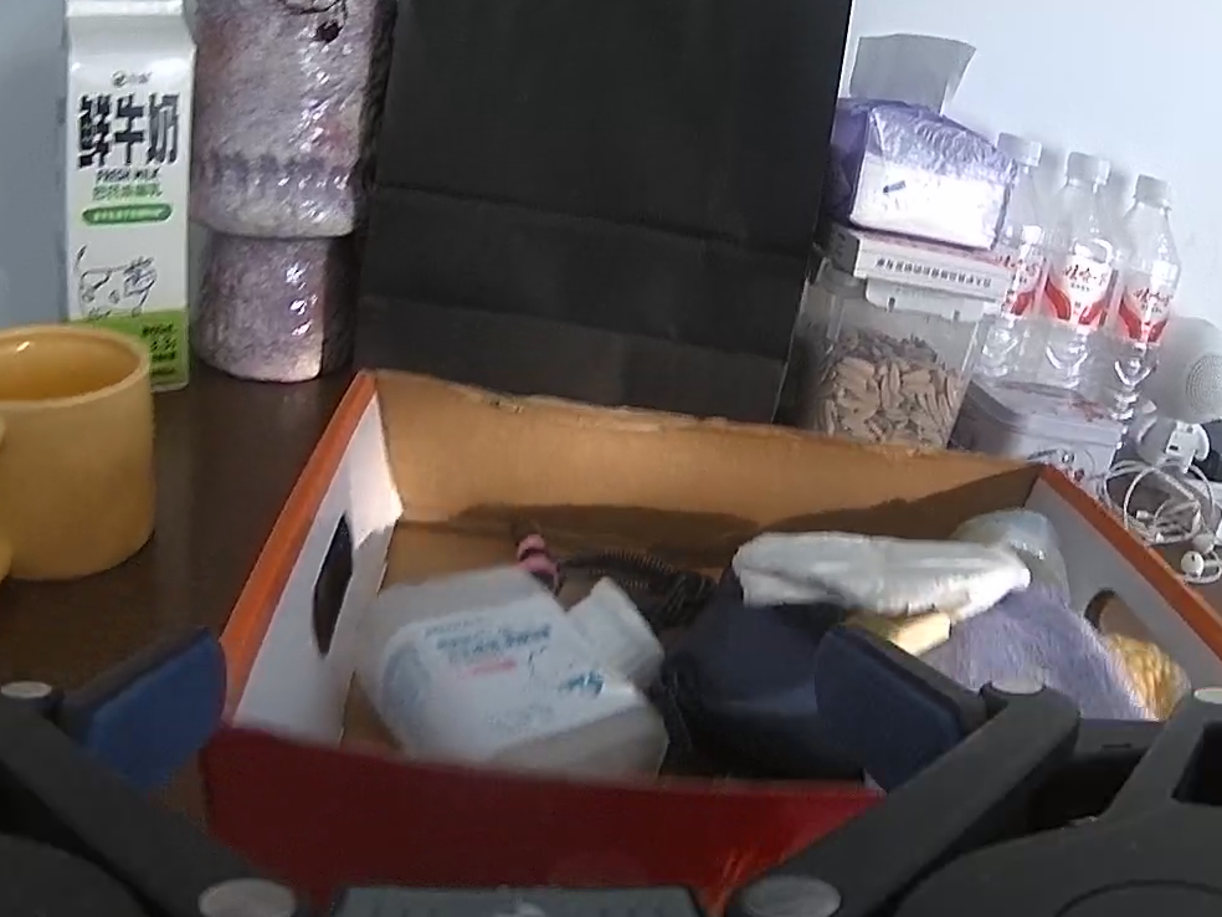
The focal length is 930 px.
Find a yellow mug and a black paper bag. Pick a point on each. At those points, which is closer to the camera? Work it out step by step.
Yellow mug: at (41, 469), depth ≈ 30.8 cm
Black paper bag: at (614, 71), depth ≈ 48.9 cm
Comparison: 30.8 < 48.9
Closer to the camera: yellow mug
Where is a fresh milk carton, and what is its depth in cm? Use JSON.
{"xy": [131, 60], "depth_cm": 44.3}
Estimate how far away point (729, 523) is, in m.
0.409
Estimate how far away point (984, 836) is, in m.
0.070
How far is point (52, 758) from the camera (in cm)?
7.7
